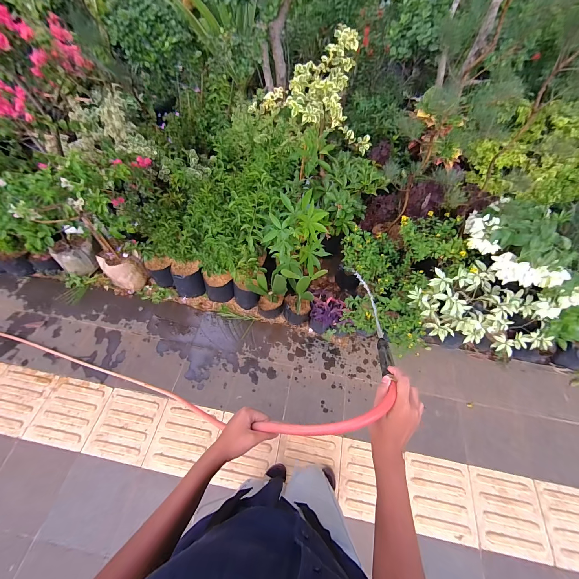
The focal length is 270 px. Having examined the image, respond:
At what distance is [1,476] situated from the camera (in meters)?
1.10

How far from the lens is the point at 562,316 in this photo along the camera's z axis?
4.156 ft

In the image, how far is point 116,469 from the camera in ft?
3.78

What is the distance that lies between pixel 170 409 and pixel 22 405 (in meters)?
0.66

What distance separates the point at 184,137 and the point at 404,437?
2.26m

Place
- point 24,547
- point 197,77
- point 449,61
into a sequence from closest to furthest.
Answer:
point 24,547, point 449,61, point 197,77

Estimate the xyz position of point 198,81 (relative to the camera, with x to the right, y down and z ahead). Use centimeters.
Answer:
(-68.3, -157.0, 203.2)

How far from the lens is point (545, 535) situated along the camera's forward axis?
110.1cm

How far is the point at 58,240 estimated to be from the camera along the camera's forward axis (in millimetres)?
1568

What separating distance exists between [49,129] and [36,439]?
4.860ft

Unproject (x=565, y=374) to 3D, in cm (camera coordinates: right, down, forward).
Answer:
(149.0, 45.6, 145.1)

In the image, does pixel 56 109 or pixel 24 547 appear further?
pixel 56 109

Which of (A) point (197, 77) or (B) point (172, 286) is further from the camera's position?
(A) point (197, 77)

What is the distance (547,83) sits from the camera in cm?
101.3

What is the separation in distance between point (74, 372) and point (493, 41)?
2.71 metres

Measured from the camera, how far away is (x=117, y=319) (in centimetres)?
158.2

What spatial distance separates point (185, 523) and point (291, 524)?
0.548 ft

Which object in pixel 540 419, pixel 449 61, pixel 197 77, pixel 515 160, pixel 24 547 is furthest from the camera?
pixel 197 77

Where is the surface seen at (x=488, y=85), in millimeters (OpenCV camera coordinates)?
(1090, -1116, 1474)

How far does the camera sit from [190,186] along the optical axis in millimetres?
1702

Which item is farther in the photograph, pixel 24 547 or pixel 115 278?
pixel 115 278

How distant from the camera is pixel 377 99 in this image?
6.107 feet

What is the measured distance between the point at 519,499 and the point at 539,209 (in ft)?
4.48
